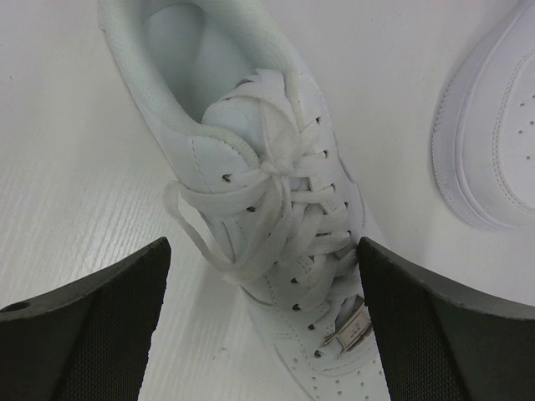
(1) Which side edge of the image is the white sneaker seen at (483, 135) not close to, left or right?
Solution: left
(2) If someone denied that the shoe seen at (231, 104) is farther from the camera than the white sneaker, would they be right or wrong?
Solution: right
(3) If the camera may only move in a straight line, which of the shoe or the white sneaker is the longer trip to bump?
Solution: the white sneaker
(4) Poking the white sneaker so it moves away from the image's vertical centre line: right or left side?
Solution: left
